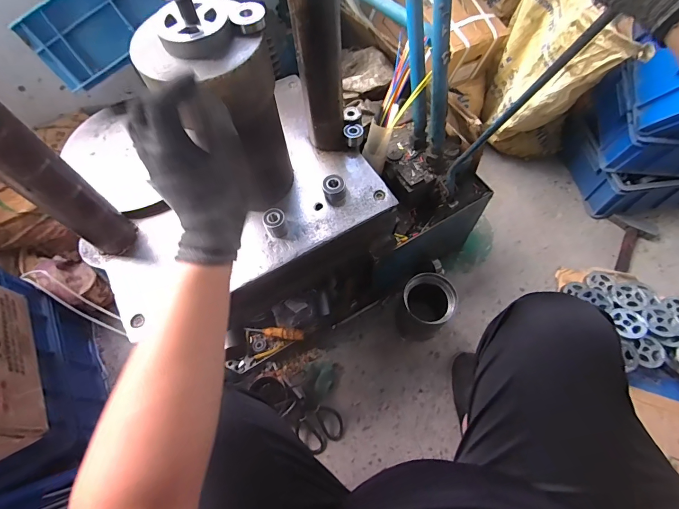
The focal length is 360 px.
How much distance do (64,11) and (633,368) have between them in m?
1.362

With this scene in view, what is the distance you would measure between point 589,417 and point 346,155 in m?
0.525

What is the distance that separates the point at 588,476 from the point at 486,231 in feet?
2.447

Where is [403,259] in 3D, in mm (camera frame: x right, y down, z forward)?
(166, 13, 935)

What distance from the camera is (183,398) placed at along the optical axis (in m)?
0.314

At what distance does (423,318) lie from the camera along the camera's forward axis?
3.120 ft

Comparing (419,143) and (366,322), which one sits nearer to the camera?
(419,143)

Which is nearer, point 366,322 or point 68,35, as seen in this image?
point 68,35

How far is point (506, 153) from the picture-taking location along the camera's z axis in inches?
46.87

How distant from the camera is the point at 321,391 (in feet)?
2.884

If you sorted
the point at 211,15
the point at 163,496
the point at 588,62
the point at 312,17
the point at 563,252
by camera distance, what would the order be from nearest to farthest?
the point at 163,496
the point at 211,15
the point at 312,17
the point at 588,62
the point at 563,252

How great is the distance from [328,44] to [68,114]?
34.45 inches

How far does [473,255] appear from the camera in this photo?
1.040 metres

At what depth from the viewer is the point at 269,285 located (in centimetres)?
94.4

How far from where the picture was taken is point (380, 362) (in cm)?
91.5

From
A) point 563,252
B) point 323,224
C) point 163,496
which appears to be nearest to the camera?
point 163,496

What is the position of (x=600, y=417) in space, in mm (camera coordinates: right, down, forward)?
(319, 199, 436)

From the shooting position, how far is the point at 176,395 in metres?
0.309

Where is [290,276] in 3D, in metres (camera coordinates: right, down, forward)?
(-0.130, 0.060, 0.951)

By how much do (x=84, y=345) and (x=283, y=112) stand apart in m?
0.797

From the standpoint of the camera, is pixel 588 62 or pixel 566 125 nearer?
pixel 588 62

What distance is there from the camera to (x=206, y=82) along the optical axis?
1.216 ft

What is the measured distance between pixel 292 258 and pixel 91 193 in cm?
29.5
